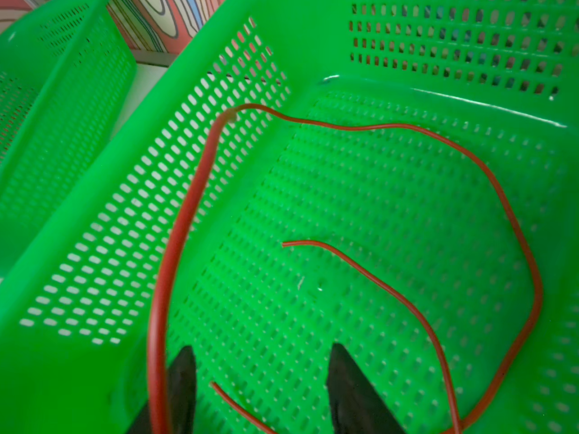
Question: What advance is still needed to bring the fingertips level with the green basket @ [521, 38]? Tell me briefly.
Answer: About 127 millimetres along the axis.

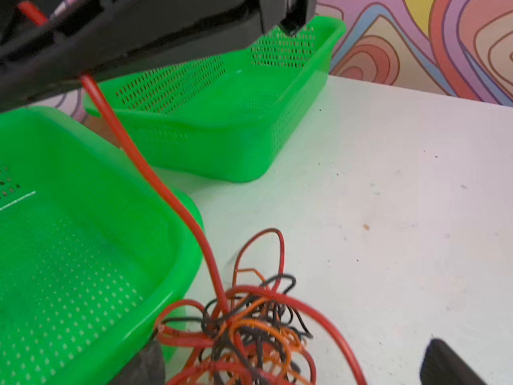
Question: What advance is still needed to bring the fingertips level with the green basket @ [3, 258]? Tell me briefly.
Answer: About 204 millimetres along the axis.

